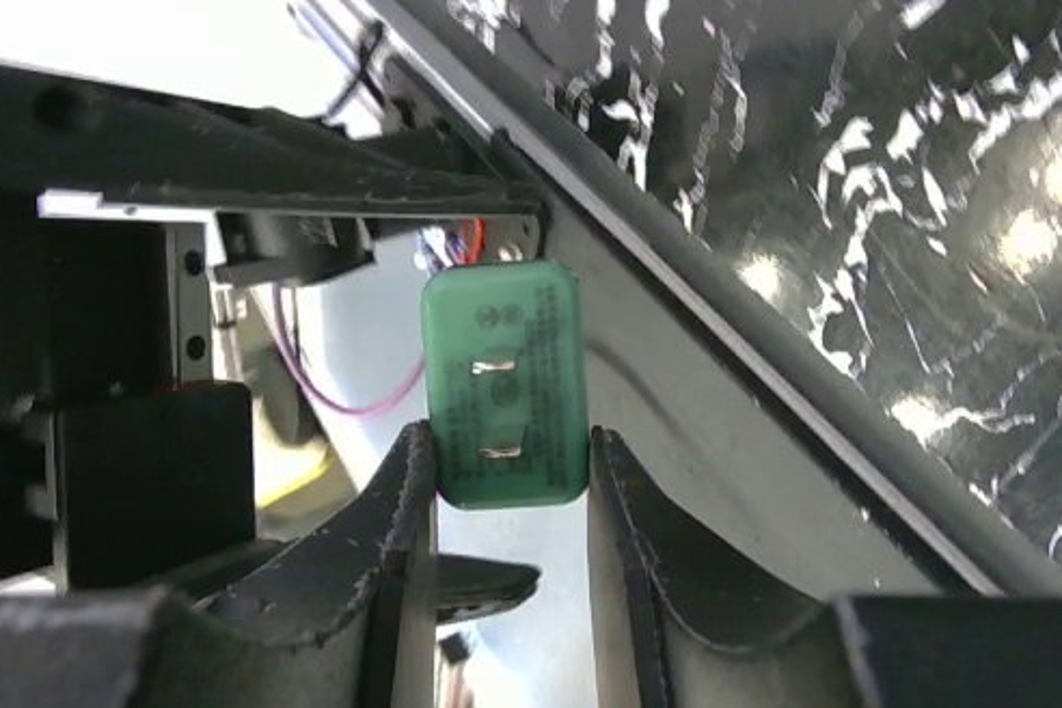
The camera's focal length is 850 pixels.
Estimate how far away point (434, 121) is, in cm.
51.4
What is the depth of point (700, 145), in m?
0.342
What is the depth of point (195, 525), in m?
0.191
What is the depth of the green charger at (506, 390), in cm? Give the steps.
Physical size ≈ 3.9 cm
Opposite edges: (498, 266), (514, 505)
Apparent size = √((514 − 498)² + (505 − 266)²) = 240 px
Depth = focal length × physical size / apparent size = 850 × 3.9 / 240 = 13.8 cm
